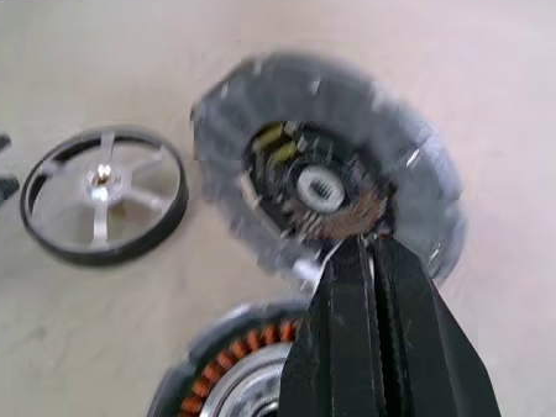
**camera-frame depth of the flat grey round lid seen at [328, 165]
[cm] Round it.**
Approx. 14 cm.

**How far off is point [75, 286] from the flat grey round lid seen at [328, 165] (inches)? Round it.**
Approx. 7 in.

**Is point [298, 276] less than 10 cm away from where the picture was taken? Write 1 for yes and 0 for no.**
0

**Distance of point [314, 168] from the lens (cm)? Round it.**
Approx. 14 cm.

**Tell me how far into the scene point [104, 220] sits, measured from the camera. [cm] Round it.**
Approx. 24 cm.

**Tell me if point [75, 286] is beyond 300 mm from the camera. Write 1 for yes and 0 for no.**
0

